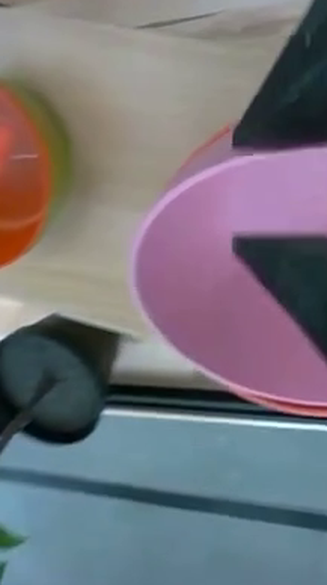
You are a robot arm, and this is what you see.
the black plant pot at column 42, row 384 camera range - 0.5 metres
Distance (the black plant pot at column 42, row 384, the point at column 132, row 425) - 1.3 metres
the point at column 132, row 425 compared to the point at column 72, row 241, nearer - The point at column 72, row 241
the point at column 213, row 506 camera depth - 1.8 metres
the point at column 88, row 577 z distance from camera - 2.2 metres
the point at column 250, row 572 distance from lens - 1.9 metres
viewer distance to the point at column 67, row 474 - 1.9 metres
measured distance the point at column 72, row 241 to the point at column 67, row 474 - 1.8 metres
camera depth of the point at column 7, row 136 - 0.3 metres
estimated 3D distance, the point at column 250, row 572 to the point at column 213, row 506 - 0.3 metres
